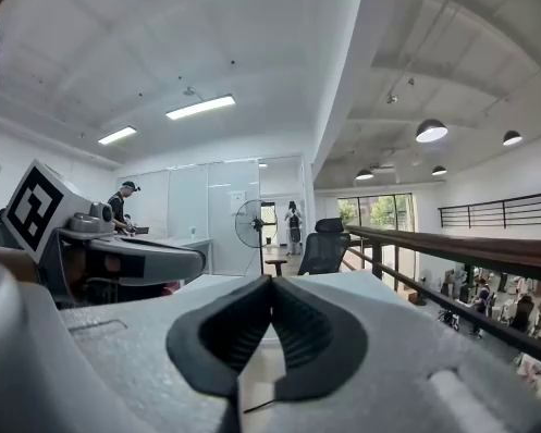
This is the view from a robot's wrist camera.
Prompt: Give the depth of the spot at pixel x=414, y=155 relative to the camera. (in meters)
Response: 4.18 m

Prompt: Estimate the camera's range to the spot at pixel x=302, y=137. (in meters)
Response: 3.06 m

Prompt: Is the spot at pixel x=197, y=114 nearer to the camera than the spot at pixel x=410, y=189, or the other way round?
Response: The spot at pixel x=197, y=114

